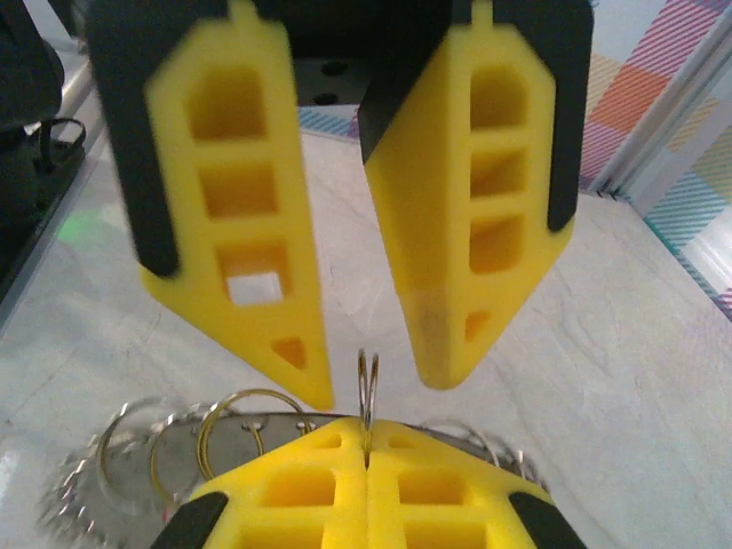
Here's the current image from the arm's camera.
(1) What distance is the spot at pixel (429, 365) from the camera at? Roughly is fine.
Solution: 9 cm
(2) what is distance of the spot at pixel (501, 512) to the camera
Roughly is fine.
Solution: 6 cm
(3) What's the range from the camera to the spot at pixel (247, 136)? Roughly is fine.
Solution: 7 cm
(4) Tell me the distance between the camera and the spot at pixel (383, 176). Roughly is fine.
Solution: 11 cm
